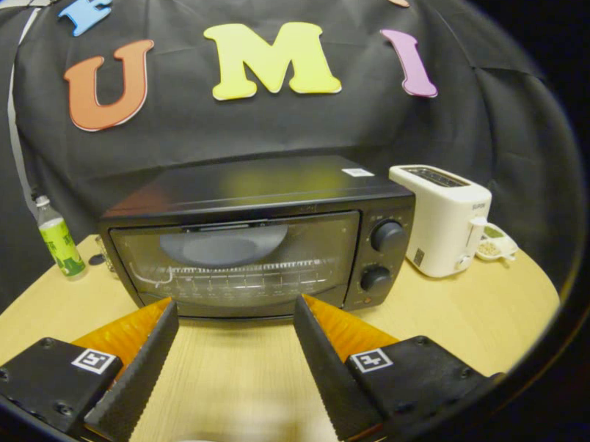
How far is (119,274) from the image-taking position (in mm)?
215

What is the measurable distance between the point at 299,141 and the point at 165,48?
0.495m

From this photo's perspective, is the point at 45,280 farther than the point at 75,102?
No

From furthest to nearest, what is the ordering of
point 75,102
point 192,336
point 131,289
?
point 75,102 → point 192,336 → point 131,289

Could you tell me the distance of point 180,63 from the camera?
17.03 inches

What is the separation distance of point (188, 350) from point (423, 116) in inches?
34.51

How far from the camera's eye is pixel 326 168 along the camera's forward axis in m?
0.318

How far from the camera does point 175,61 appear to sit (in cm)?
42.6

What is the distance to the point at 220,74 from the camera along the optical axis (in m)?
0.473

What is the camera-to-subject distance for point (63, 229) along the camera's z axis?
28.6 cm

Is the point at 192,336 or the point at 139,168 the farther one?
the point at 139,168

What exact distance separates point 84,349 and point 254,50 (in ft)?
2.369

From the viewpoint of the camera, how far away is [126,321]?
0.090 m

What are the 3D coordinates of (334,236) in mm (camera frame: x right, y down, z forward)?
(40, 17, 229)

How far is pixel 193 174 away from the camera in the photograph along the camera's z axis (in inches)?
12.98

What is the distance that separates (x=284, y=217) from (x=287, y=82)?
1.671 feet

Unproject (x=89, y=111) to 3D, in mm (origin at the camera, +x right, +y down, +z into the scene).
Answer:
(-545, -358, 392)

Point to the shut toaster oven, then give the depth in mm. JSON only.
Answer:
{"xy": [260, 235], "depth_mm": 197}
